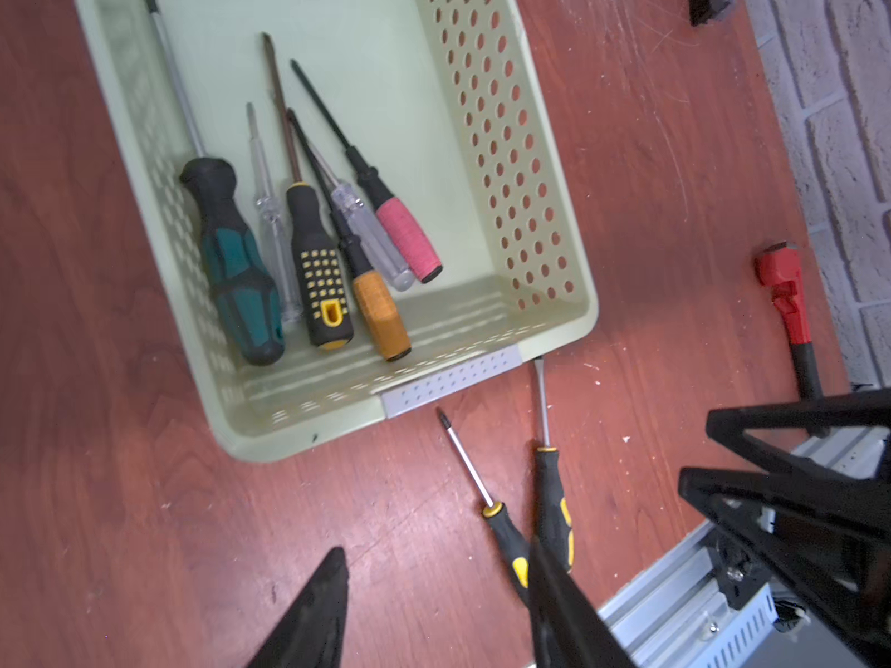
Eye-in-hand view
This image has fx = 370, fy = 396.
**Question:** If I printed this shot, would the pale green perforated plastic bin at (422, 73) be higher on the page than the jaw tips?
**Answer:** Yes.

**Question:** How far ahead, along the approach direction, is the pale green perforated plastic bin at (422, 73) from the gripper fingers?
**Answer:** Moving straight along its axis, the tool tip reaches the level of the pale green perforated plastic bin at (422, 73) after 283 mm.

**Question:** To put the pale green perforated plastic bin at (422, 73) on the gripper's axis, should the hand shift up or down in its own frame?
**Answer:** In the gripper's own frame, the vertical direction toward the pale green perforated plastic bin at (422, 73) is up.

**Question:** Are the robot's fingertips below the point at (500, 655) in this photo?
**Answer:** No.

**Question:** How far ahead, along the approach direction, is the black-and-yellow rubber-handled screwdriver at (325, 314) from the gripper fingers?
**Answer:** Moving straight along its axis, the tool tip reaches the level of the black-and-yellow rubber-handled screwdriver at (325, 314) after 137 mm.

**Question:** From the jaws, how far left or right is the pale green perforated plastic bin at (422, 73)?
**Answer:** Taken left-right from the claw, the pale green perforated plastic bin at (422, 73) is located 17 mm to the left.

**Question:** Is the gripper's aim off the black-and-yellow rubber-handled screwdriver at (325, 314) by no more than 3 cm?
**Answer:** no

